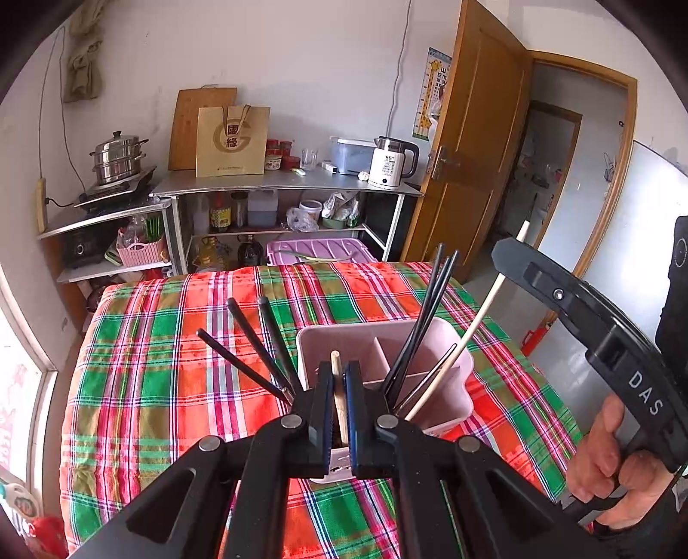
Input: Checking: how far is the surface at x=541, y=274 from the surface at x=471, y=390?
1. 15.3cm 2. 31.2cm
Output: 2. 31.2cm
Input: The surface at x=289, y=90 is how far from the camera?
1. 102.6cm 2. 208.1cm 3. 422.2cm 4. 856.6cm
Output: 1. 102.6cm
Input: How far are the surface at x=185, y=203 and the surface at x=289, y=90 from each other?
1. 78.3cm 2. 123.5cm 3. 31.5cm 4. 49.6cm
Output: 1. 78.3cm
